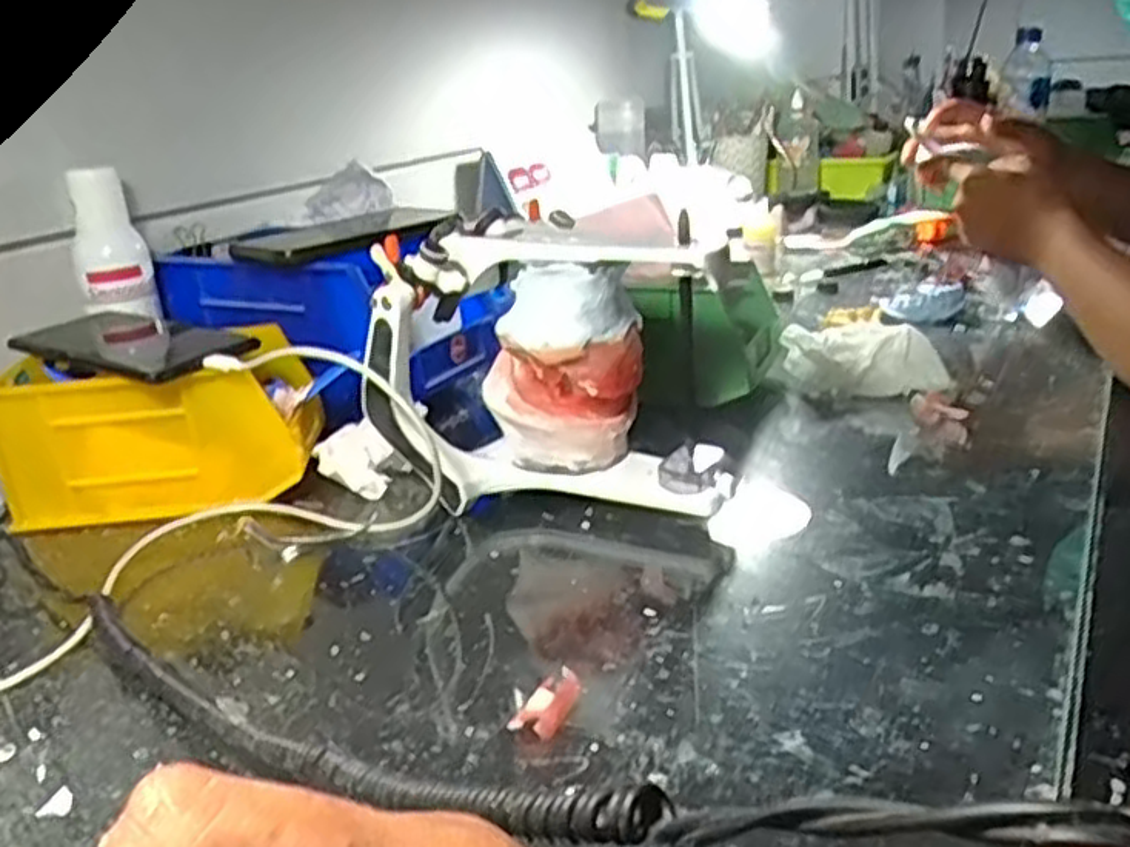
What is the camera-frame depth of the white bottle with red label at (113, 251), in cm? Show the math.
Edge pixels: (94, 167), (122, 311)
True size across the view ≈ 10.0 cm
Size in the image = √((122 - 94)² + (311 - 167)²) = 147 px
Focal length ≈ 980 px
Depth = focal length · true size / size in the image = 980 · 10.0 / 147 = 66.7 cm
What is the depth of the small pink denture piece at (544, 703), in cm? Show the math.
Edge pixels: (566, 666), (516, 731)
True size across the view ≈ 3.1 cm
Size in the image = √((566 - 516)² + (731 - 666)²) = 82 px
Depth = focal length · true size / size in the image = 980 · 3.1 / 82 = 37.0 cm
